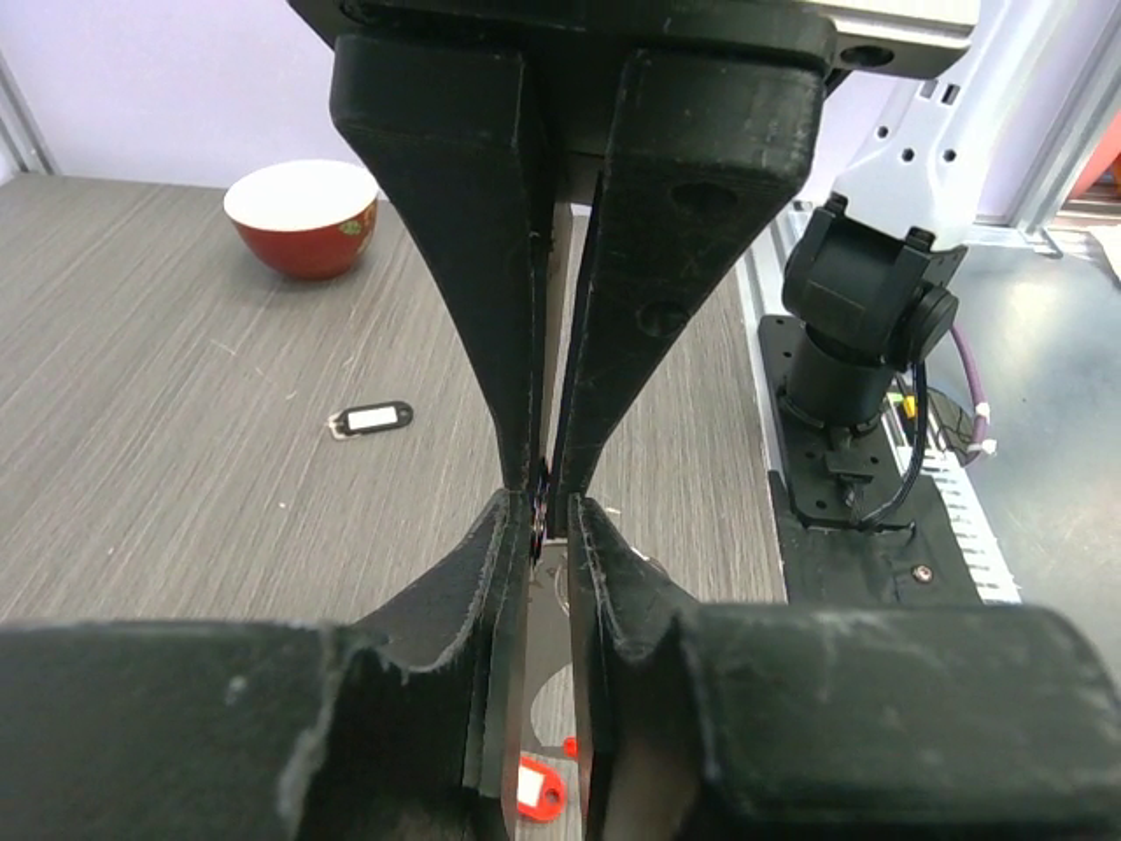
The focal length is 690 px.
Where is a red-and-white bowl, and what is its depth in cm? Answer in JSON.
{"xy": [286, 211], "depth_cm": 56.3}
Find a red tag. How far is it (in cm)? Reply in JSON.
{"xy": [538, 784], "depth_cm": 29.6}
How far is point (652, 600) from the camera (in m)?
0.086
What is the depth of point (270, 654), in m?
0.033
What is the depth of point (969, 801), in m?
0.029
